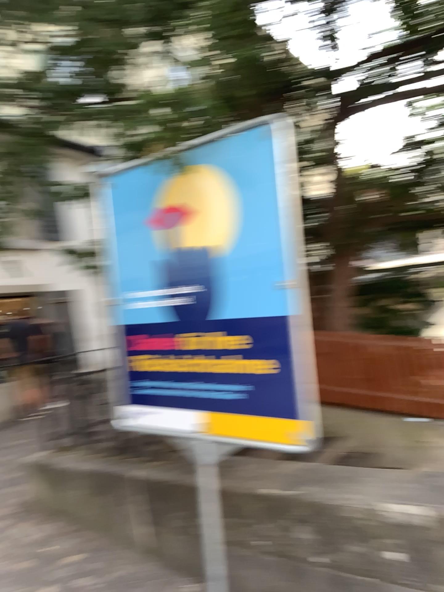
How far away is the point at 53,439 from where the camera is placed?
13.8 feet

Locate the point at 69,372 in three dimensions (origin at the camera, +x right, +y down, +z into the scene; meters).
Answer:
(-1.28, 0.65, 4.14)

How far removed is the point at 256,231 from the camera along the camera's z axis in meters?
1.92

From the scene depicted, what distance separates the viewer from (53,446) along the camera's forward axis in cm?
422

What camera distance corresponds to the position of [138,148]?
8.04 feet

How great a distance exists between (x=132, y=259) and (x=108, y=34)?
1602mm

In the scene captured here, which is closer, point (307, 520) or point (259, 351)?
point (259, 351)

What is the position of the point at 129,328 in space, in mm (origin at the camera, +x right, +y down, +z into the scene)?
(-453, 165, 2398)

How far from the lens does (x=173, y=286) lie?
2.21 meters

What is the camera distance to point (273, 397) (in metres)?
1.92

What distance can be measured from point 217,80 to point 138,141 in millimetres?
730

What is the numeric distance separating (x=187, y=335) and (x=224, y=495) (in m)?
1.10

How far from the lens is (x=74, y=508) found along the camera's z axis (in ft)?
12.5

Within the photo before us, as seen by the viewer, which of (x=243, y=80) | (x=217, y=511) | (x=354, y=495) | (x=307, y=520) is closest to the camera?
(x=243, y=80)

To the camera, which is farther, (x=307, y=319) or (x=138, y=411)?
(x=138, y=411)

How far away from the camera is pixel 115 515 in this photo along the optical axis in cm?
344

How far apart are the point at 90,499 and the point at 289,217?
2855 millimetres

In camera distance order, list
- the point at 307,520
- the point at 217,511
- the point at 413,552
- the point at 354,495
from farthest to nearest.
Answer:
the point at 217,511 > the point at 307,520 > the point at 354,495 > the point at 413,552

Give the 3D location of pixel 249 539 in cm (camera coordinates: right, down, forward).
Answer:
(14, 130, 264)

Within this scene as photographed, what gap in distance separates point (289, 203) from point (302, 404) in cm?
75

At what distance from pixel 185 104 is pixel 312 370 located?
3.61 feet

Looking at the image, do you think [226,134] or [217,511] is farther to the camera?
[217,511]

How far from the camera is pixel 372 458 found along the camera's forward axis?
8.52 ft
